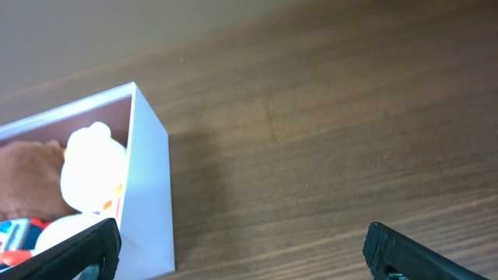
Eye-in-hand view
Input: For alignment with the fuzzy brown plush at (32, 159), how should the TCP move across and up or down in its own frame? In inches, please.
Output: 9.2 left, then 2.4 down
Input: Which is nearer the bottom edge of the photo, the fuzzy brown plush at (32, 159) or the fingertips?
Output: the fingertips
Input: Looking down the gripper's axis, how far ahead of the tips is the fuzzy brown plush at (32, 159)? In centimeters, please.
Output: 16.4
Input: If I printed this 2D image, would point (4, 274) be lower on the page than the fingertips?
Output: yes
